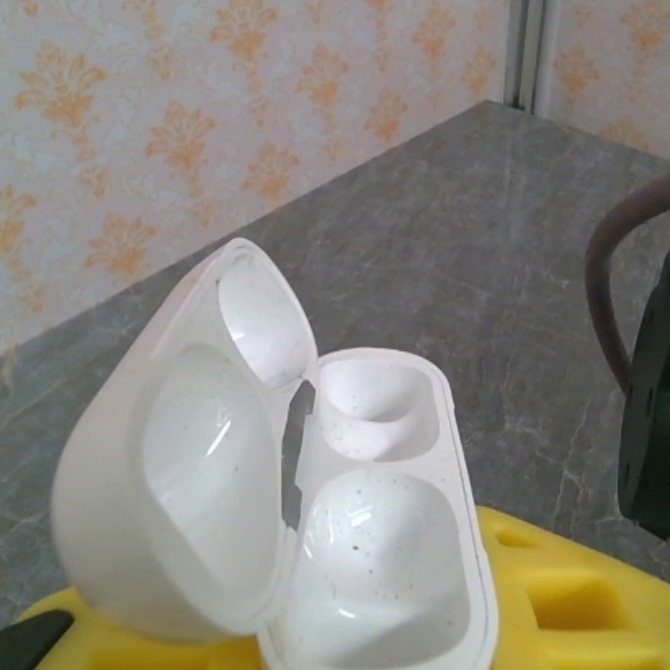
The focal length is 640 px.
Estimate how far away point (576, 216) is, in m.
0.543
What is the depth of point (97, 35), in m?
0.408
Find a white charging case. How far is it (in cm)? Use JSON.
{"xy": [348, 561], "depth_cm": 6.7}
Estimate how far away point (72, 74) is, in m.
0.408
